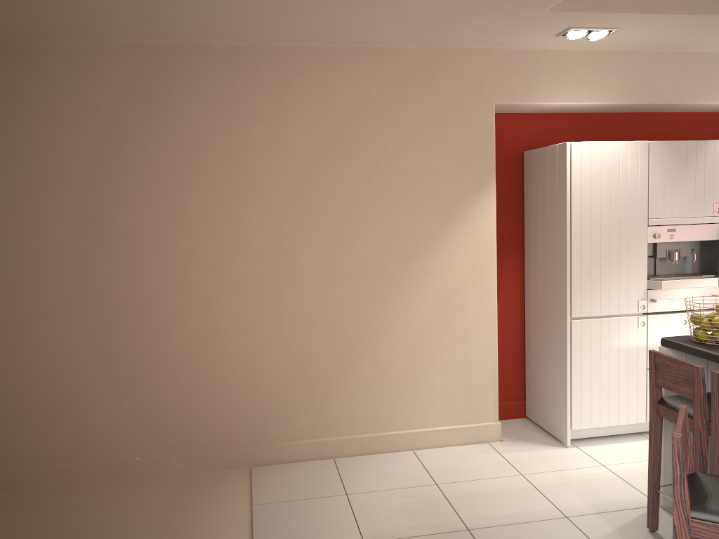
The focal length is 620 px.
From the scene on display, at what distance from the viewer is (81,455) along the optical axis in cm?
433

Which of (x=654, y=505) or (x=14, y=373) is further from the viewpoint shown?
(x=14, y=373)

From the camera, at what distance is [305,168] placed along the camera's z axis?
4450mm

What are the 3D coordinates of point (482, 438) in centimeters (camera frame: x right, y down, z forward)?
(96, 134, 483)

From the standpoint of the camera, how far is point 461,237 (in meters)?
4.70

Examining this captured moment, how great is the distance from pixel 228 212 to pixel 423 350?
1766 millimetres

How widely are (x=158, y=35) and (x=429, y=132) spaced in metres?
1.97

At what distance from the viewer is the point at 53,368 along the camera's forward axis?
4253 millimetres

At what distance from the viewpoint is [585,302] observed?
4591mm

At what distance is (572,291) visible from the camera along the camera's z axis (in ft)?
15.0

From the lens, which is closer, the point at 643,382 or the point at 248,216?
the point at 248,216

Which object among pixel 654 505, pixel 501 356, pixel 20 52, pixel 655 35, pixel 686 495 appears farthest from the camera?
pixel 501 356

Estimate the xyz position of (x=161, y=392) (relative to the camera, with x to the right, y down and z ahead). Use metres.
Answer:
(-1.40, 0.90, 4.40)

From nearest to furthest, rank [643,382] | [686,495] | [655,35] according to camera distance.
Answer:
[686,495]
[655,35]
[643,382]

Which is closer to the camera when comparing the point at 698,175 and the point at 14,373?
the point at 14,373

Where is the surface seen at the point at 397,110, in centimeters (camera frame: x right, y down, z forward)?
(27, -113, 453)

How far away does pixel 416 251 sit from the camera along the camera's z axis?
4.64 meters

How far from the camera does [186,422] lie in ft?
14.6

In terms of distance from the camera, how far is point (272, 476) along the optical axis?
171 inches

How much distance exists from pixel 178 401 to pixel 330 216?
1.70 metres

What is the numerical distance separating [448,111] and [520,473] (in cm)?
262

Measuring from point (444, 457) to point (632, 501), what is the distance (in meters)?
1.30

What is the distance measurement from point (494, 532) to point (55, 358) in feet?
10.0
